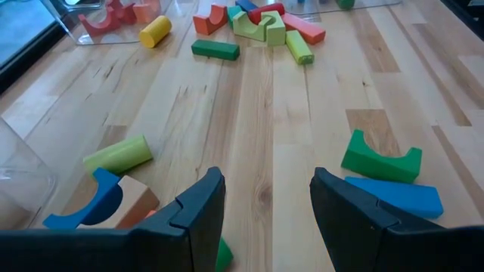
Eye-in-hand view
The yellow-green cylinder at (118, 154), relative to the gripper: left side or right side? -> Hmm, left.
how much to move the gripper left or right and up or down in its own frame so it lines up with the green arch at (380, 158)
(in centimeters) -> Move the gripper 11.0 cm right and 3.6 cm down.
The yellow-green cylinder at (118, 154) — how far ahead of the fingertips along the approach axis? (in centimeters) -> 12.7 cm in the pointing direction.
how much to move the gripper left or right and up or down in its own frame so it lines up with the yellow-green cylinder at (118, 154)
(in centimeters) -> Move 13.7 cm left and 4.3 cm down.
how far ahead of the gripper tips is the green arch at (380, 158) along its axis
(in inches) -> 4.0 in along the approach axis.
